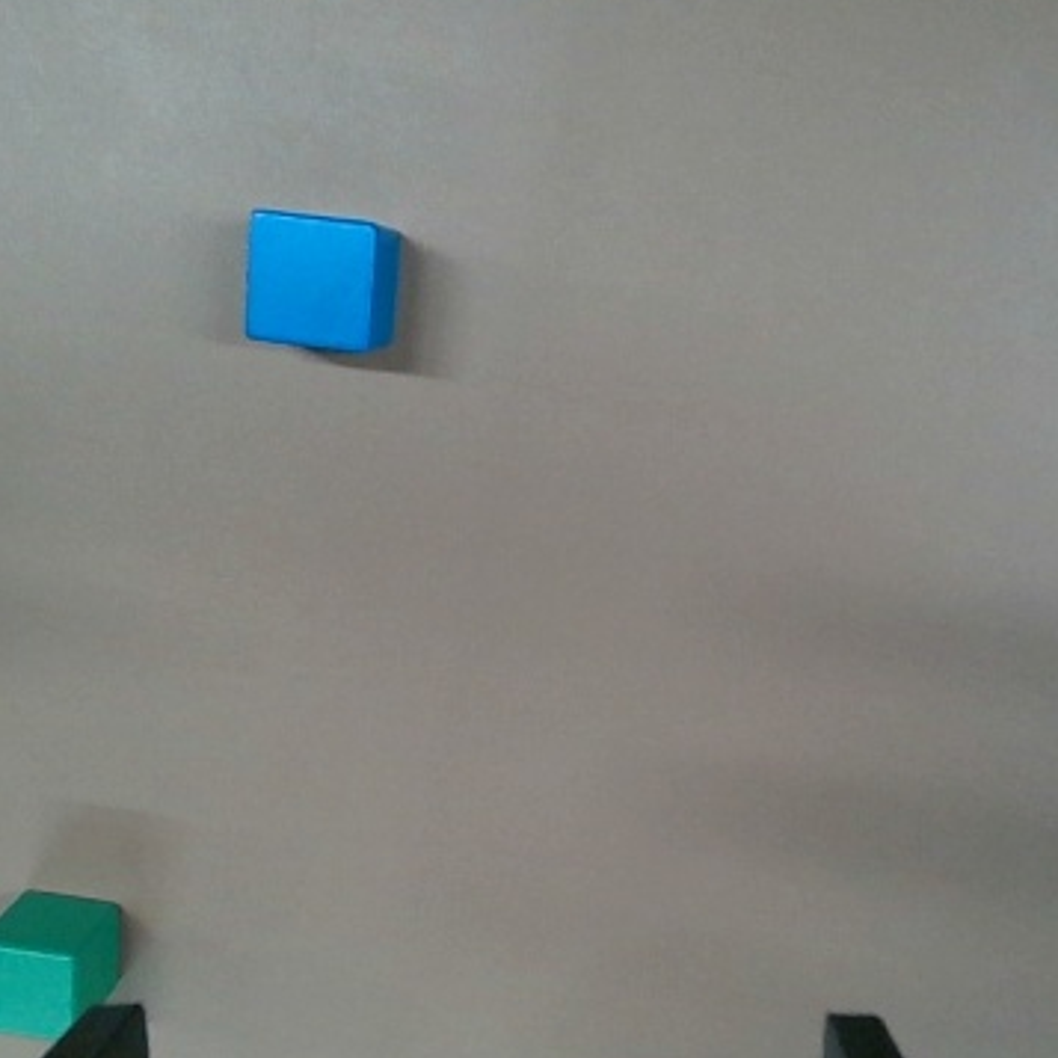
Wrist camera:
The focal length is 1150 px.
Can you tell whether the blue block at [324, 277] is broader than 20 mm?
yes
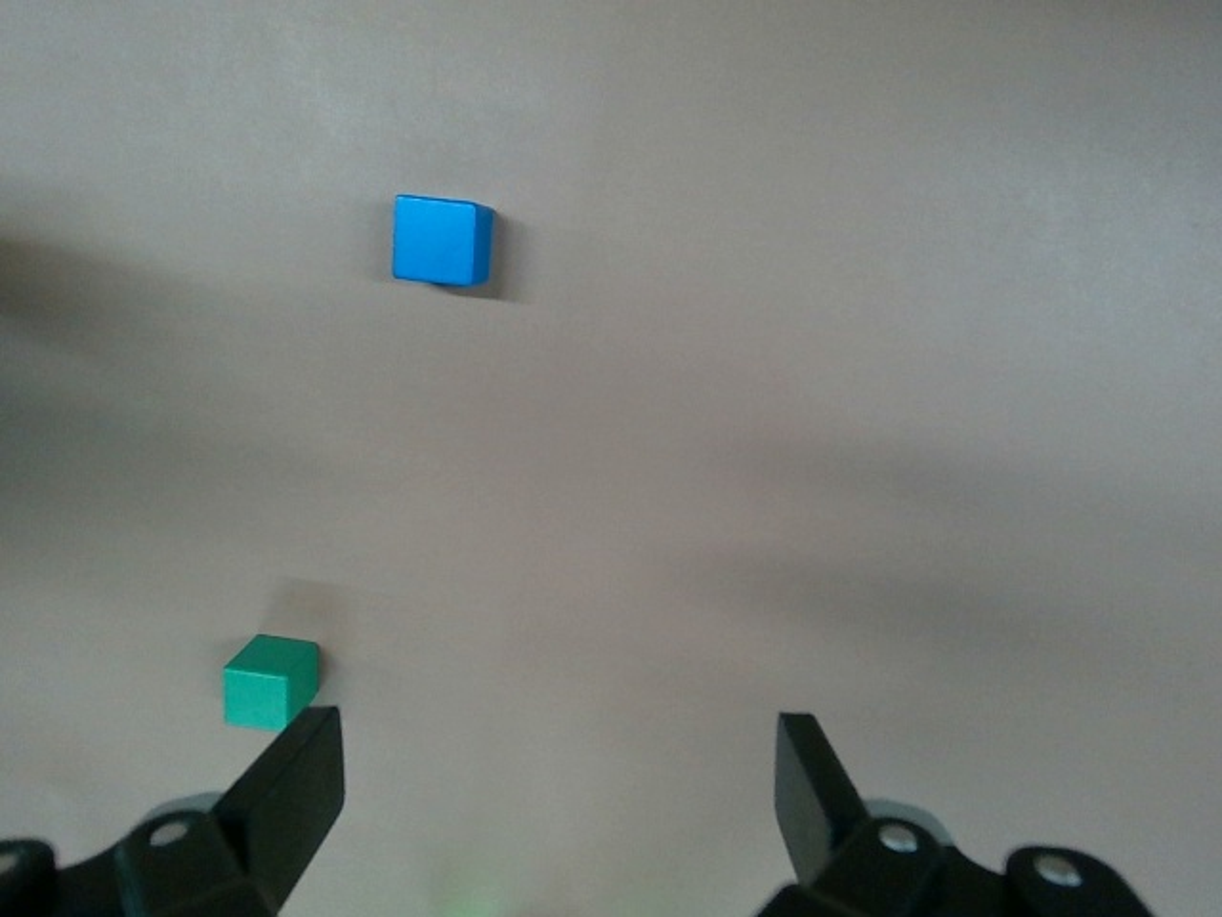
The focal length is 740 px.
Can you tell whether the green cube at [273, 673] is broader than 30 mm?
yes
